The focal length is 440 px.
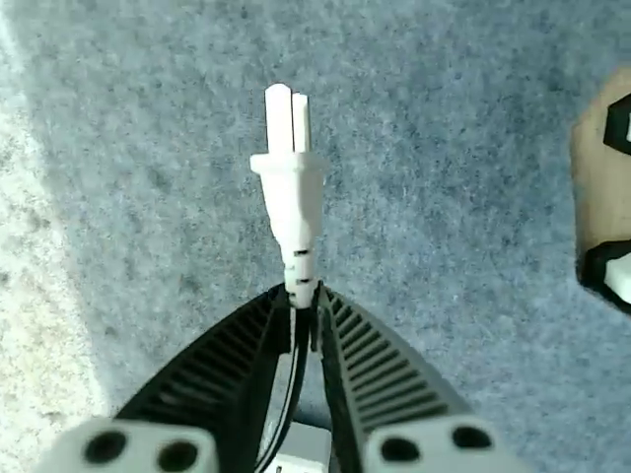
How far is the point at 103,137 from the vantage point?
0.169 metres

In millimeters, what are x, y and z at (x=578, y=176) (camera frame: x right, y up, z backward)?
(95, 21, -161)

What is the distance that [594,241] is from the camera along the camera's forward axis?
0.551ft

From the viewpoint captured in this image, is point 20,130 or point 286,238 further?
point 20,130

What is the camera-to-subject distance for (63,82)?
0.164 meters

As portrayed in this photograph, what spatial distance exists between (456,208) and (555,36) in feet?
0.210

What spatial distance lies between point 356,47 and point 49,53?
11.1 centimetres

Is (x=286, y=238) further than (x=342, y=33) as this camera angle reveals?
No

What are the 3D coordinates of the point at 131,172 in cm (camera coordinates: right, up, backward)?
(-7.0, 2.4, -17.2)

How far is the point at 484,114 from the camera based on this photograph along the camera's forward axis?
156mm

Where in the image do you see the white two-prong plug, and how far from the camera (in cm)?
[288,188], 11.2 cm

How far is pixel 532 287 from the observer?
17.4 centimetres

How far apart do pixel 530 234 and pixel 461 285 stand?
32mm

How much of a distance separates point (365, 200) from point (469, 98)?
0.166ft

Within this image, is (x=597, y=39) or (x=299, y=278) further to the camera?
(x=597, y=39)

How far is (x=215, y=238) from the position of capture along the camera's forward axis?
0.179 meters

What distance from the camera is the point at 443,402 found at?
8.4cm

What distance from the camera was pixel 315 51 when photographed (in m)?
0.153

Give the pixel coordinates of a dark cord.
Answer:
(297, 345)
